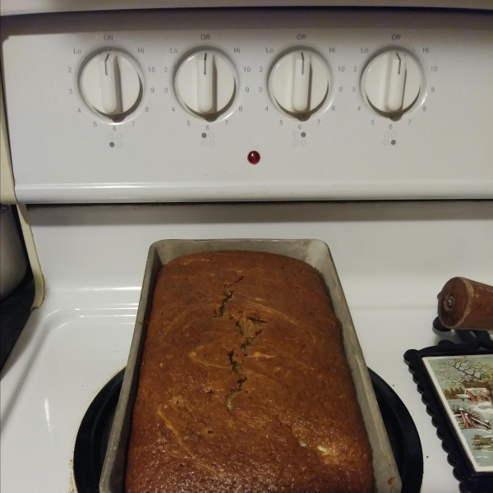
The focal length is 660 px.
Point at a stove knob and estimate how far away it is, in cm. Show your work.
Location: (299, 83)
Opposite edges: (295, 117), (303, 49)
Size in the image = √((303 − 295)² + (117 − 49)²) = 68 px
Actual size ≈ 4.9 cm
Depth = focal length × actual size ÷ size in the image = 660 × 4.9 ÷ 68 = 47.6 cm
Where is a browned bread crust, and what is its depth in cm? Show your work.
Location: (244, 382)
Opposite edges: (205, 254), (278, 490)
Size in the image = √((278 − 205)² + (490 − 254)²) = 247 px
Actual size ≈ 15.9 cm
Depth = focal length × actual size ÷ size in the image = 660 × 15.9 ÷ 247 = 42.5 cm
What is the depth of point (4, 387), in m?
0.483
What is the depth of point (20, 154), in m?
0.493
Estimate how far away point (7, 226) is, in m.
0.557
